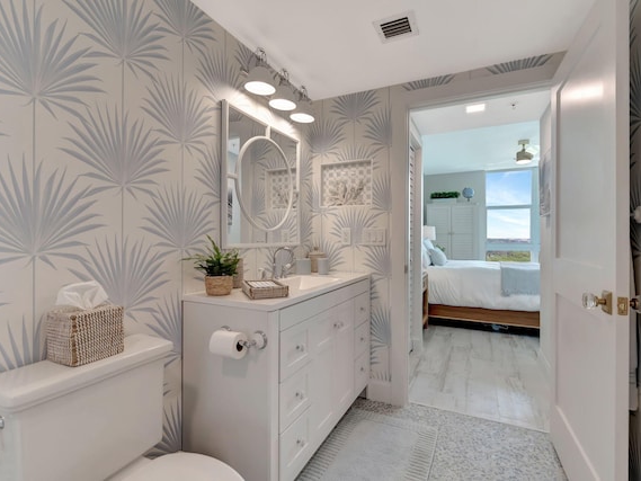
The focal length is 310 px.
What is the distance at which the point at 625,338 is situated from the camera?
0.97 m

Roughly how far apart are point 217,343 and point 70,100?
0.97 metres

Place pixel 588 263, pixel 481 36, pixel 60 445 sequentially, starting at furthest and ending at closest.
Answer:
pixel 481 36 → pixel 588 263 → pixel 60 445

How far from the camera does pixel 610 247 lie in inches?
40.1

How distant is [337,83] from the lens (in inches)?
87.2

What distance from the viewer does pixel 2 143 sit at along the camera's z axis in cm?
90

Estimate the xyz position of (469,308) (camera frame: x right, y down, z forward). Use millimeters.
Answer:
(1867, 847, 3832)

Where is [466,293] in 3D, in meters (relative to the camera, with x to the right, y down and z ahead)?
(1.83, 0.66, 3.81)

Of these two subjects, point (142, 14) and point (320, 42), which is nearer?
point (142, 14)

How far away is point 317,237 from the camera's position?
251cm

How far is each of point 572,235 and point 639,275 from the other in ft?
1.11

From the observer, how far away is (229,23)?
5.37ft

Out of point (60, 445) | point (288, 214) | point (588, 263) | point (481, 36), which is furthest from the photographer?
point (288, 214)

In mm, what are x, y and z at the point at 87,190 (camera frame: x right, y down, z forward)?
(-807, -172, 1097)

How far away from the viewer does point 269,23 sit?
5.36ft

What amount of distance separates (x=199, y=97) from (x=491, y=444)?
2.43 m

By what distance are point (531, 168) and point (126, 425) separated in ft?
23.5

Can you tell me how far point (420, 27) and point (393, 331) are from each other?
188 cm

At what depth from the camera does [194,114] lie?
1.50 metres

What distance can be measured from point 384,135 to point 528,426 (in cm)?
212

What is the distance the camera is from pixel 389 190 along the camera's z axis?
7.34 ft

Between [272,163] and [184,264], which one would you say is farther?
[272,163]
